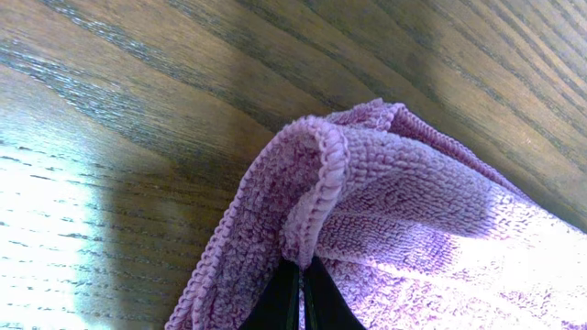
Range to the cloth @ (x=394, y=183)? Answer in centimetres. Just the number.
8.0
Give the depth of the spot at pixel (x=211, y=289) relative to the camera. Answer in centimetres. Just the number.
7.8
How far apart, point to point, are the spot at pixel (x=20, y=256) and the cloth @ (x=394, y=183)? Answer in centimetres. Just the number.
9.3
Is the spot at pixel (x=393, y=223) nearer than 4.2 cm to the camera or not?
No
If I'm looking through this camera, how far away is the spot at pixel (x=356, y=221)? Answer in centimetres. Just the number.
9.0
